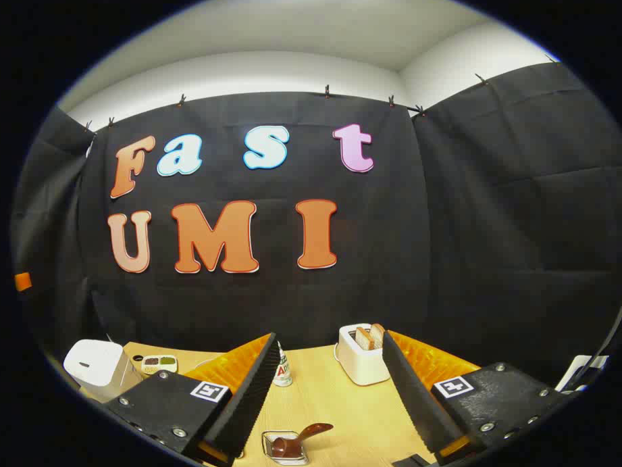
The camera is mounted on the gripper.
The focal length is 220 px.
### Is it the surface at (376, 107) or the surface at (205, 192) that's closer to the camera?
surface at (205, 192)

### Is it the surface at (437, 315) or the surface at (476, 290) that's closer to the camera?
surface at (476, 290)

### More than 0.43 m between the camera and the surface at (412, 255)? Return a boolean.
True

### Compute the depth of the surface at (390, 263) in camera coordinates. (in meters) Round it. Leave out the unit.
0.93

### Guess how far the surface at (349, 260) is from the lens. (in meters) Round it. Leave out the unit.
0.90

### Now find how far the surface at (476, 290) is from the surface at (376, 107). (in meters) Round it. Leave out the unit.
1.18

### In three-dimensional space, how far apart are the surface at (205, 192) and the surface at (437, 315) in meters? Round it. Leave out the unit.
1.19

